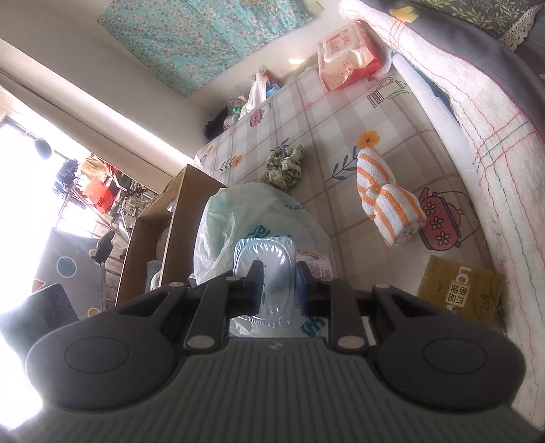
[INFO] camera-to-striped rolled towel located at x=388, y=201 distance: 21.8 cm
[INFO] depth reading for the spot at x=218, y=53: 156.4 cm
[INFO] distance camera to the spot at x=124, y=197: 176.6 cm
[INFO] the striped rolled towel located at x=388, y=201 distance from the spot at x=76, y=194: 276.3 cm
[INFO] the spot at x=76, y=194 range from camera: 199.6 cm
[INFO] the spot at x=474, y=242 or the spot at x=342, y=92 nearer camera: the spot at x=474, y=242
